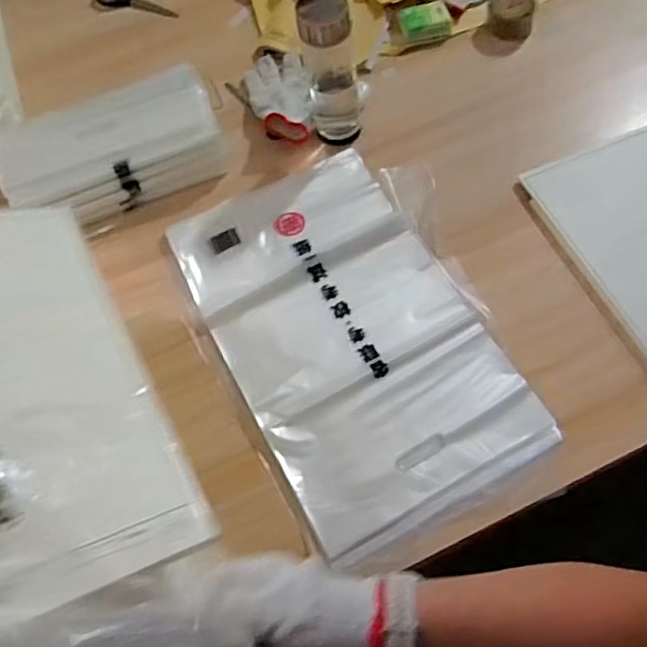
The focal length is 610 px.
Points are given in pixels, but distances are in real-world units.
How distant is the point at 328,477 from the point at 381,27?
69.5cm

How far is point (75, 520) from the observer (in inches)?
17.48

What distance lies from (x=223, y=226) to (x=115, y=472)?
420 millimetres

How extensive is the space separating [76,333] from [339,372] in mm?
275

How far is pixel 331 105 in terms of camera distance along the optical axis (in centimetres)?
84.2

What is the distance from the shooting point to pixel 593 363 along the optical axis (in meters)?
0.692

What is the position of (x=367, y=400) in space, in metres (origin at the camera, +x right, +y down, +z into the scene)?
(0.051, 0.085, 0.670)

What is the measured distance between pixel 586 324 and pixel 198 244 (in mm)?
493

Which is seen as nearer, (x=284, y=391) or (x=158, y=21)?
(x=284, y=391)

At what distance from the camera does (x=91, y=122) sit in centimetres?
83.1

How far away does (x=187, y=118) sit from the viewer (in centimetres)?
85.1

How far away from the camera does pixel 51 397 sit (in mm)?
497

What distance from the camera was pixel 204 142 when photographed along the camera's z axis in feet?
2.811

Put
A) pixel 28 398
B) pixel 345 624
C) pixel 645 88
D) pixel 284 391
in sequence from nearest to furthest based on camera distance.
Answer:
pixel 345 624 → pixel 28 398 → pixel 284 391 → pixel 645 88

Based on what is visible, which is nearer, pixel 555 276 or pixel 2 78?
pixel 555 276

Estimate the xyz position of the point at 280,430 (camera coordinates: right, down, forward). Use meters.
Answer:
(-0.045, 0.118, 0.670)

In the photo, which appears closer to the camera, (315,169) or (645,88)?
(315,169)

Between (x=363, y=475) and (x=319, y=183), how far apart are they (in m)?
0.405

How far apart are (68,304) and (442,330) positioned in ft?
1.276

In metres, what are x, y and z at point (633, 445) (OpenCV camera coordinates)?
(0.340, 0.134, 0.640)

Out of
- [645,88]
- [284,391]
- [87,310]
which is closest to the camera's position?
[87,310]

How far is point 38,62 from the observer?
3.392 ft

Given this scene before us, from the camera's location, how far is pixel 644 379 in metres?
0.649
